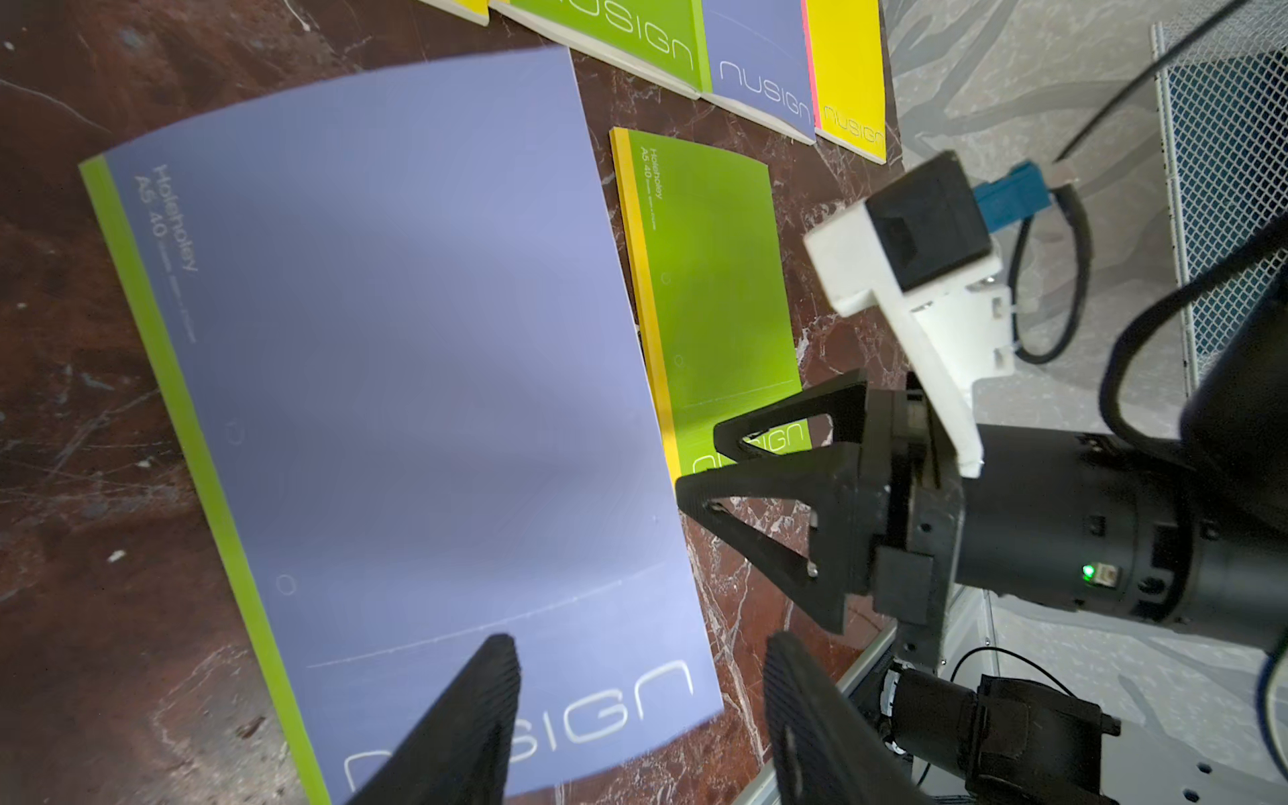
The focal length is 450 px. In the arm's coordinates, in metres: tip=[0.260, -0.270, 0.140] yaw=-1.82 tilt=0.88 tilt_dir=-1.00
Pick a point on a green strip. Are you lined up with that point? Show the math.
Green strip: at (230, 551)
Spot straight below the gripper: (452, 560)
Error right in the picture ≈ -0.071 m
Error up in the picture ≈ 0.012 m
Picture right, in the arm's axes = (cos(yaw), sin(yaw)) = (cos(-1.82), sin(-1.82)) = (-0.247, -0.969)
Picture up, in the arm's axes = (-sin(yaw), cos(yaw)) = (0.969, -0.247)
Move = error right × picture right + error up × picture up = -0.071 × (-0.247, -0.969) + 0.012 × (0.969, -0.247) = (0.029, 0.066) m
Target = tip + move = (0.260, -0.270) + (0.029, 0.066) = (0.289, -0.204) m
Distance to move = √(0.029² + 0.066²) = 0.072 m
Lined up (within 0.02 m)? 0.072 ≥ 0.02, so no
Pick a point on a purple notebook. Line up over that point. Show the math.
Purple notebook: at (364, 253)
Spot straight below the gripper: (452, 560)
Error right in the picture ≈ -0.047 m
Error up in the picture ≈ 0.093 m
Picture right, in the arm's axes = (cos(yaw), sin(yaw)) = (cos(-1.82), sin(-1.82)) = (-0.247, -0.969)
Picture up, in the arm's axes = (-sin(yaw), cos(yaw)) = (0.969, -0.247)
Move = error right × picture right + error up × picture up = -0.047 × (-0.247, -0.969) + 0.093 × (0.969, -0.247) = (0.102, 0.023) m
Target = tip + move = (0.260, -0.270) + (0.102, 0.023) = (0.362, -0.247) m
Distance to move = √(0.102² + 0.023²) = 0.105 m
Lined up to begin with (within 0.02 m)? 0.105 ≥ 0.02, so no
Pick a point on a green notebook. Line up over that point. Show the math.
Green notebook: at (695, 191)
Spot straight below the gripper: (452, 560)
Error right in the picture ≈ 0.137 m
Error up in the picture ≈ 0.202 m
Picture right, in the arm's axes = (cos(yaw), sin(yaw)) = (cos(-1.82), sin(-1.82)) = (-0.247, -0.969)
Picture up, in the arm's axes = (-sin(yaw), cos(yaw)) = (0.969, -0.247)
Move = error right × picture right + error up × picture up = 0.137 × (-0.247, -0.969) + 0.202 × (0.969, -0.247) = (0.162, -0.183) m
Target = tip + move = (0.260, -0.270) + (0.162, -0.183) = (0.422, -0.453) m
Distance to move = √(0.162² + (-0.183)²) = 0.244 m
Lined up to begin with (within 0.02 m)? 0.244 ≥ 0.02, so no
